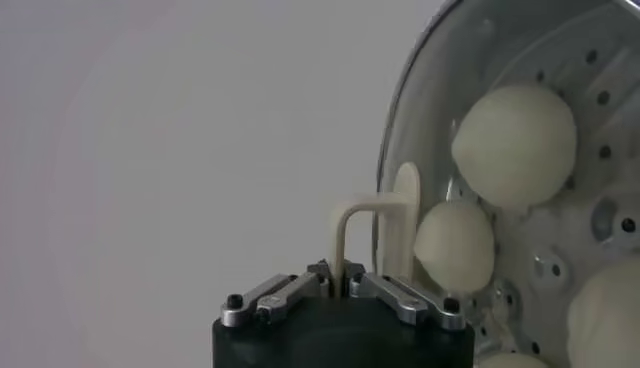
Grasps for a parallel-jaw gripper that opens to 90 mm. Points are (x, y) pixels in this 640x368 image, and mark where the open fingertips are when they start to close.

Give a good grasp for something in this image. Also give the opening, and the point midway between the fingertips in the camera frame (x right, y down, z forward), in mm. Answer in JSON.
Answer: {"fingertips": [[511, 219], [521, 73]], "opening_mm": 90, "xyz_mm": [121, -23, 203]}

